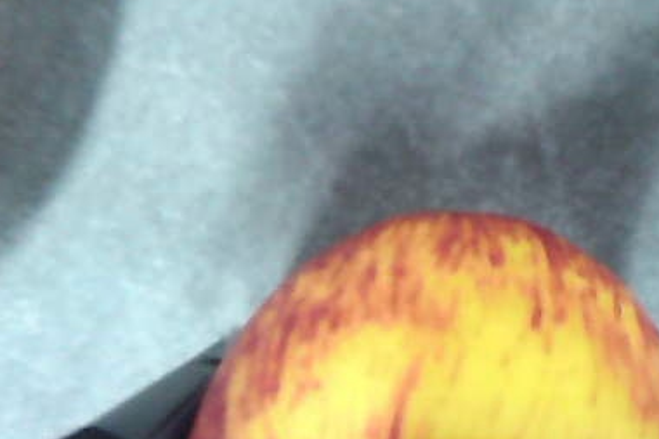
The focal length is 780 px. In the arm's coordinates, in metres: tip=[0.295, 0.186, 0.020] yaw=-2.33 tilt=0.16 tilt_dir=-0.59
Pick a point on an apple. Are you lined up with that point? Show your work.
Apple: pixel (455, 387)
Where the gripper would land: (443, 355)
Error right in the image: about 0.002 m
Error up in the image: about 0.018 m, ignoring height (the point only appears below the landing spot because of the viewpoint)
Image right, in the arm's axes = (cos(yaw), sin(yaw)) = (cos(-2.33), sin(-2.33)) = (-0.688, -0.725)
Image up, in the arm's axes = (-sin(yaw), cos(yaw)) = (0.725, -0.688)
Move = error right * image right + error up * image up = 0.002 * (-0.688, -0.725) + 0.018 * (0.725, -0.688) = (0.012, -0.014) m
Target = tip + move = (0.295, 0.186) + (0.012, -0.014) = (0.307, 0.172) m
Distance to move = sqrt(0.012^2 + (-0.014)^2) = 0.018 m
Lined up (within 0.02 m)? 0.018 < 0.02, so yes
